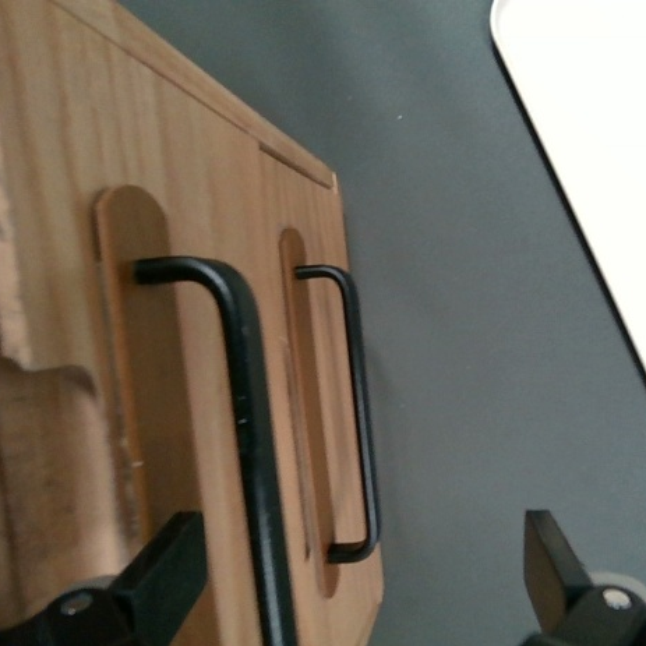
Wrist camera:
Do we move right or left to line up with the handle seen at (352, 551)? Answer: Left
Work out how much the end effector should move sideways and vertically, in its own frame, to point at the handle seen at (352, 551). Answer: Left: 0.014 m, down: 0.085 m
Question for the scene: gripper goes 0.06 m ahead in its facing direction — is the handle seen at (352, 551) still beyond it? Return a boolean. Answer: True
